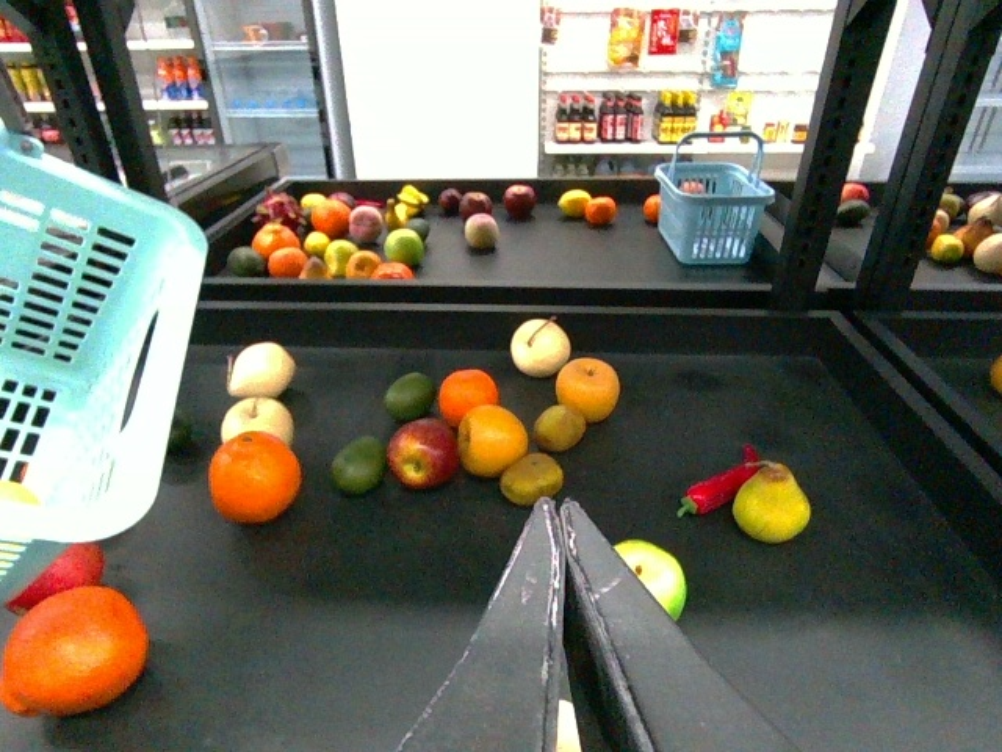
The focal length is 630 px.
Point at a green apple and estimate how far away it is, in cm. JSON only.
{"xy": [653, 571], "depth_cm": 54.1}
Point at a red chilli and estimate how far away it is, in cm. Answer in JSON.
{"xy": [719, 488], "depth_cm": 68.9}
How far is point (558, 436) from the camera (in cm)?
77.4
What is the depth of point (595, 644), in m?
0.074
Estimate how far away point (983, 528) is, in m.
0.631
